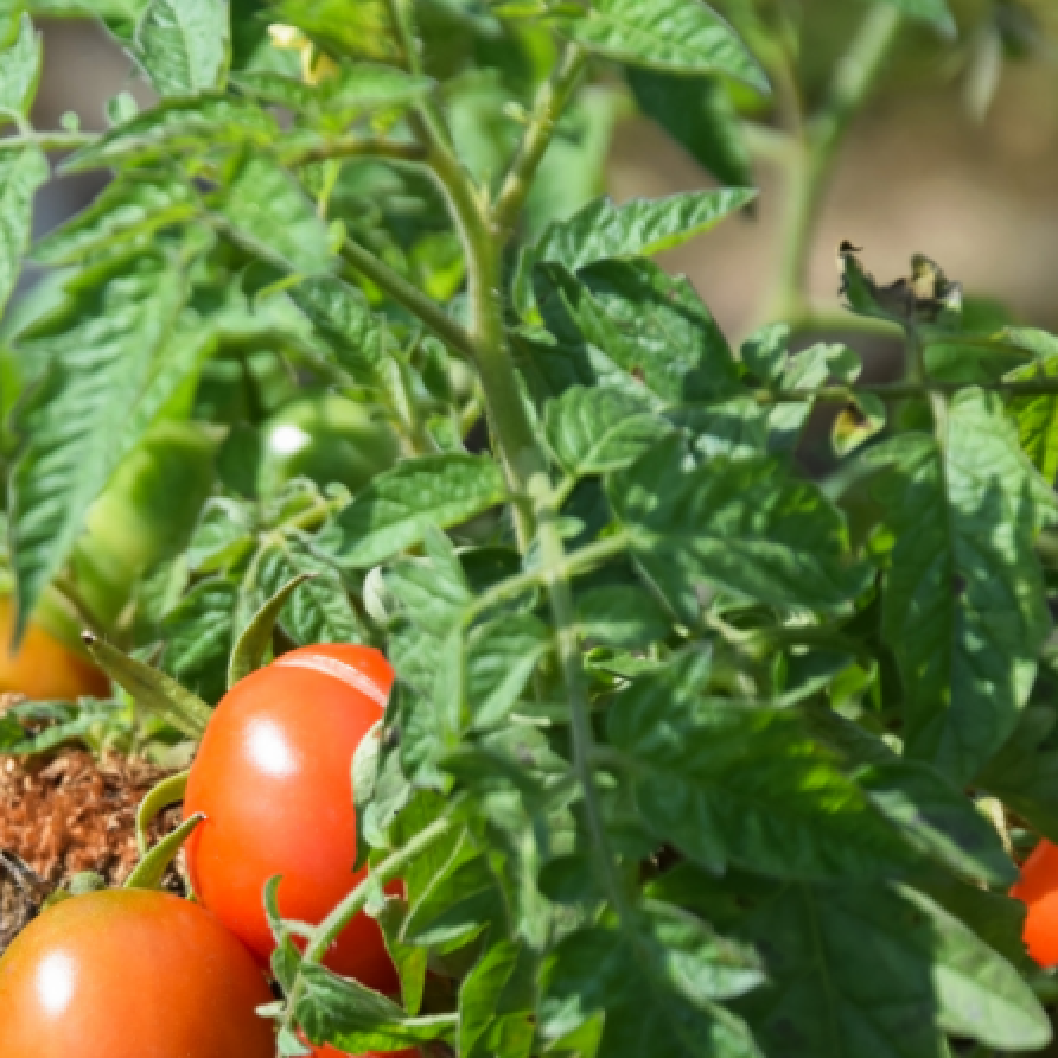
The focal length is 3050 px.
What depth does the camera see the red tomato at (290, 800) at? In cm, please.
51.8 centimetres
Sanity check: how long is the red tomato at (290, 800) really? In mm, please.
54 millimetres
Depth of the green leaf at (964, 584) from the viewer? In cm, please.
47.3 centimetres
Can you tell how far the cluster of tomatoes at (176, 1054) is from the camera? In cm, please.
52.2 centimetres
